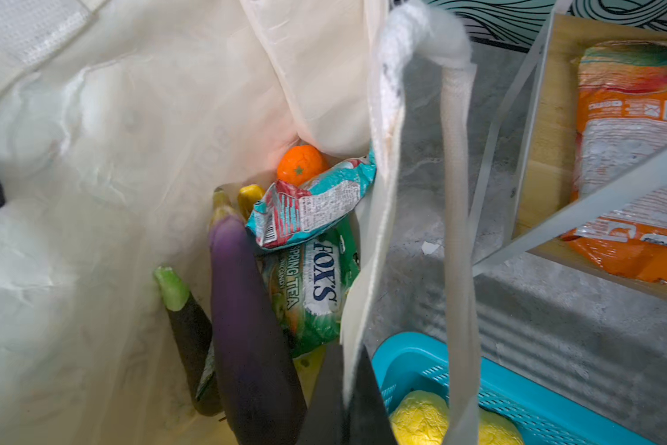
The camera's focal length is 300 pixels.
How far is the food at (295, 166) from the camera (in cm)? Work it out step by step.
Physical size ≈ 3.9 cm
Opposite edges: (277, 177), (320, 152)
Size in the image = √((320 − 277)² + (177 − 152)²) = 50 px
Distance from the camera = focal length × physical size / size in the image = 300 × 3.9 / 50 = 23.4 cm
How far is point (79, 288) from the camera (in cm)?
16.4
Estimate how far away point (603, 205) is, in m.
0.118
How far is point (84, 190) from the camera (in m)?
0.158
